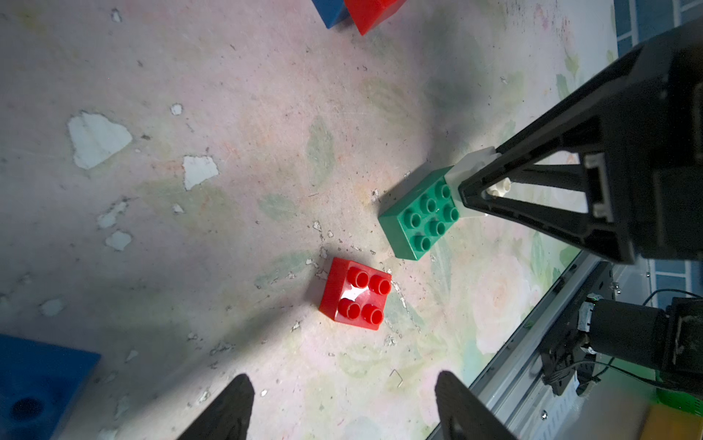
The axial distance from the jaws to the loose red brick @ (355,293) is 0.042 m.
Measured left/right from the fingertips, the loose red brick @ (355,293) sits 0.006 m to the right.
Aligning the fingers with the loose red brick @ (355,293), as seen in the wrist camera, takes a vertical move of 0.003 m up.
